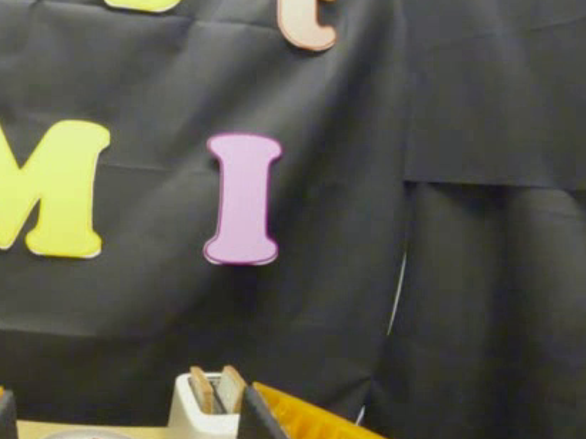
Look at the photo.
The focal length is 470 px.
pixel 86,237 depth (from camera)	82.1 centimeters
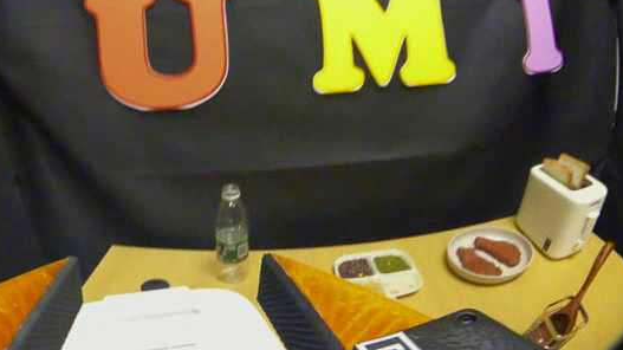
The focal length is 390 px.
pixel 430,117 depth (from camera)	81.1 centimeters
